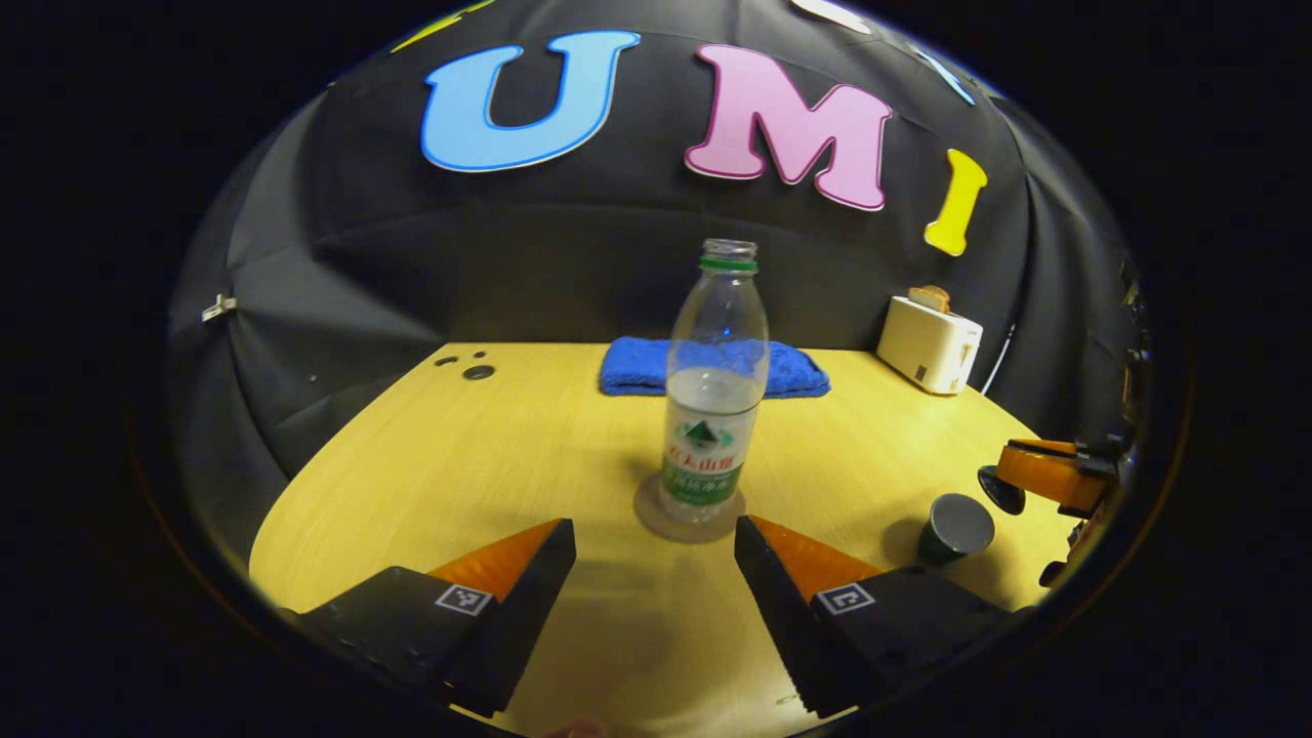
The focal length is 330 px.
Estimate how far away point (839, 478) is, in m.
0.296
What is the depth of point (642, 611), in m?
0.172
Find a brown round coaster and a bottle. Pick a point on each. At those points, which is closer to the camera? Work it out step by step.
Brown round coaster: pixel (681, 531), depth ≈ 24.0 cm
Bottle: pixel (718, 365), depth ≈ 17.8 cm
Comparison: 17.8 < 24.0
Closer to the camera: bottle
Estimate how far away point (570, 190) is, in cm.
38.8
